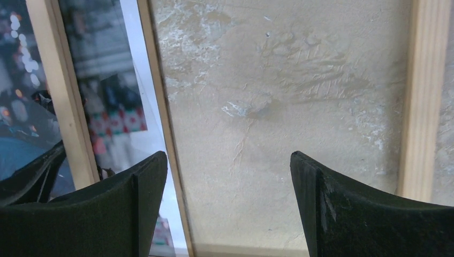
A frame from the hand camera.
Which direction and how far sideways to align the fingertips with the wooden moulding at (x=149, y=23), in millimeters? 75 left
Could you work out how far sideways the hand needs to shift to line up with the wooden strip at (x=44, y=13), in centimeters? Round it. 17 left
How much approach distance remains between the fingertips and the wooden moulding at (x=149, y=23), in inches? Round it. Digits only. 5
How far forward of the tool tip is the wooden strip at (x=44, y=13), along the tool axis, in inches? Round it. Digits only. 5
